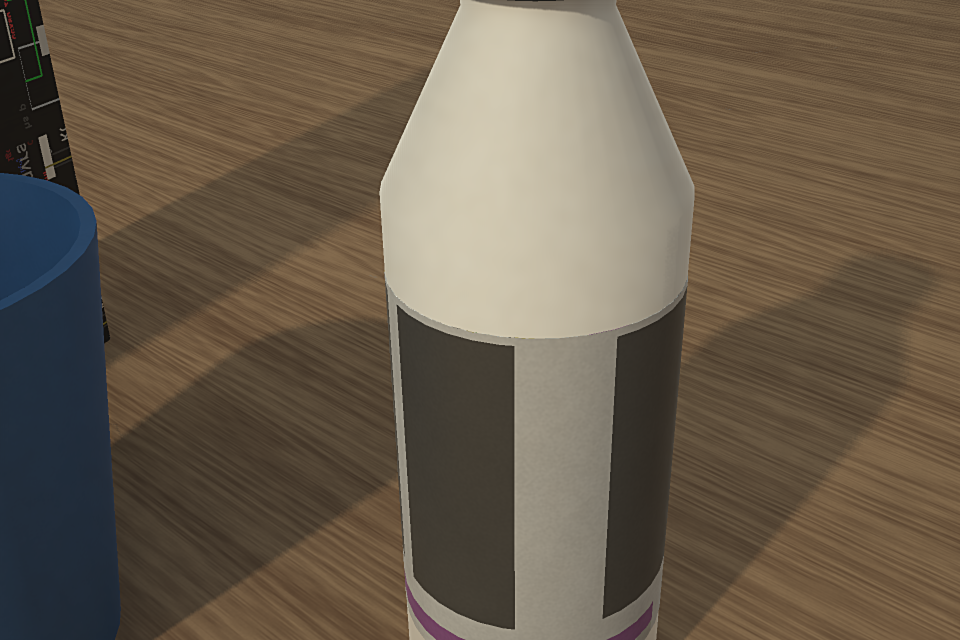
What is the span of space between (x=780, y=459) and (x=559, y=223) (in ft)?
0.539

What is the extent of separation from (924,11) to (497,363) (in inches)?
27.27

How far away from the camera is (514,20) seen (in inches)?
6.66

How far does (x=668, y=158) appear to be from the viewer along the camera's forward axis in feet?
0.598

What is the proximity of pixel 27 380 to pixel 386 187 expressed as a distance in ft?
0.241

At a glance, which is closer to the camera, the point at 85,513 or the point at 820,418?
the point at 85,513

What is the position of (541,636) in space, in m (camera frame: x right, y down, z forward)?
(0.012, 0.062, 0.212)

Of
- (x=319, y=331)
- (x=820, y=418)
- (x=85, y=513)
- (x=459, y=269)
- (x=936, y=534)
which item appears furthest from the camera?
(x=319, y=331)

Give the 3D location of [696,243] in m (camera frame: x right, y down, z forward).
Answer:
(0.087, -0.031, 0.433)

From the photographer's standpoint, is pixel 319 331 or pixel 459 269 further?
pixel 319 331

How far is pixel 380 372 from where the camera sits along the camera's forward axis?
352mm

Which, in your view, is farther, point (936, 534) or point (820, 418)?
point (820, 418)

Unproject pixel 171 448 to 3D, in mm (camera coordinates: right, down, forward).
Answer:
(-91, 38, 317)

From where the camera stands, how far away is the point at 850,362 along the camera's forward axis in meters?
0.352

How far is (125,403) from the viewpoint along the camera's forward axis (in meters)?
0.338

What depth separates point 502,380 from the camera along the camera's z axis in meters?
0.184

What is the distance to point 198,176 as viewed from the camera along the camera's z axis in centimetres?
50.7

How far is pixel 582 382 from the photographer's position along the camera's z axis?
0.184m

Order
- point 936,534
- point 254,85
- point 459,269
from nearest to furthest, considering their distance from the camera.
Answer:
1. point 459,269
2. point 936,534
3. point 254,85

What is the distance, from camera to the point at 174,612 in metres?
0.259

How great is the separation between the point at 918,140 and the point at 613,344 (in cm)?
41.1

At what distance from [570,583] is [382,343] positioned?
0.175 meters

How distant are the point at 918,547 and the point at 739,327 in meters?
0.116
